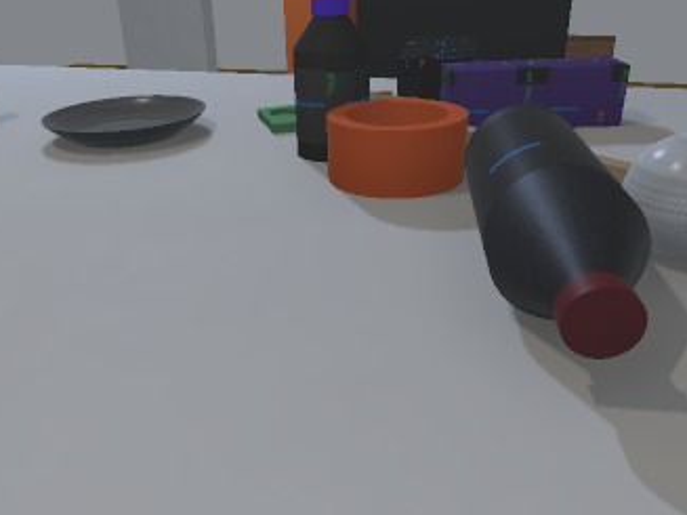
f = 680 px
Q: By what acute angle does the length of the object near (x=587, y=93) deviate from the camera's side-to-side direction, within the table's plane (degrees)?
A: 0
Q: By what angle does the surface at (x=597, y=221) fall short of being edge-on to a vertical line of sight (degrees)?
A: 61
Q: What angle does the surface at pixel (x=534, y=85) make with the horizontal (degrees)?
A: 90
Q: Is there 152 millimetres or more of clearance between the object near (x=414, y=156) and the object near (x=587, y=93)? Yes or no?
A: no
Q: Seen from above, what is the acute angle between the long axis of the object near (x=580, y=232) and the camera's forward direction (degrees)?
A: 5
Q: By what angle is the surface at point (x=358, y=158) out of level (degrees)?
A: 90
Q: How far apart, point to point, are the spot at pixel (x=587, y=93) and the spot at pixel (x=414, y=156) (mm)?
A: 245
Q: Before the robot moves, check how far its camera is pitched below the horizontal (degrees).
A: 24
